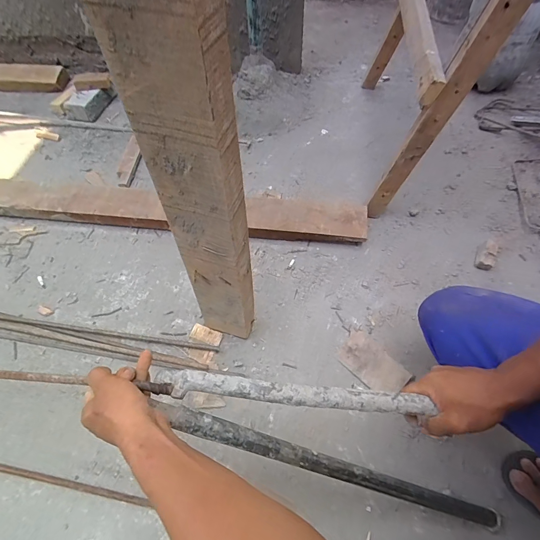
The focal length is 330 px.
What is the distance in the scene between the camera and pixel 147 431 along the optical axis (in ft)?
1.111

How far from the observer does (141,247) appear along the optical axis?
93.5cm

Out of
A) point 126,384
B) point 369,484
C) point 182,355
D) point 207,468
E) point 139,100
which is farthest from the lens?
point 182,355

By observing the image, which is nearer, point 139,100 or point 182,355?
point 139,100

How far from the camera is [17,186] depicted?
3.264 ft

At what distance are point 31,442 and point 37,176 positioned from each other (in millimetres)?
817

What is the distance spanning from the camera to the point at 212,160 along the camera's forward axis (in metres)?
0.380

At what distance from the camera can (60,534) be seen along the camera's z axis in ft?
1.951

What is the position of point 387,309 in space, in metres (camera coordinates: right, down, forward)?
(0.283, 0.094, 0.806)

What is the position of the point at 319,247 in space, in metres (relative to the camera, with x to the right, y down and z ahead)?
(0.133, -0.060, 0.907)

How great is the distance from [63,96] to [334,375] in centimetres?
133.4

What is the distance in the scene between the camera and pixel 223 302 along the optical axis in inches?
25.99

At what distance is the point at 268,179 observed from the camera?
41.58 inches

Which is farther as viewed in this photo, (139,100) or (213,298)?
(213,298)

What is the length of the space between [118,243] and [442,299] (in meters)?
0.825

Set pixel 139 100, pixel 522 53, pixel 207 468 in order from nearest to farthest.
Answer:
pixel 207 468
pixel 139 100
pixel 522 53

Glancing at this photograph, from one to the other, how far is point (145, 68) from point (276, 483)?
2.151 feet

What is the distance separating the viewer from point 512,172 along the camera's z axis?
103.9 centimetres

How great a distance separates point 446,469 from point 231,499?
54.9 centimetres

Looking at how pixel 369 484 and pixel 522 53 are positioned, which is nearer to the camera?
pixel 369 484

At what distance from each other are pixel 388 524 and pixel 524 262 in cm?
71.1

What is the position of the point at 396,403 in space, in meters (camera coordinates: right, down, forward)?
(0.164, 0.172, 0.433)

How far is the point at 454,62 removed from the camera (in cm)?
64.7
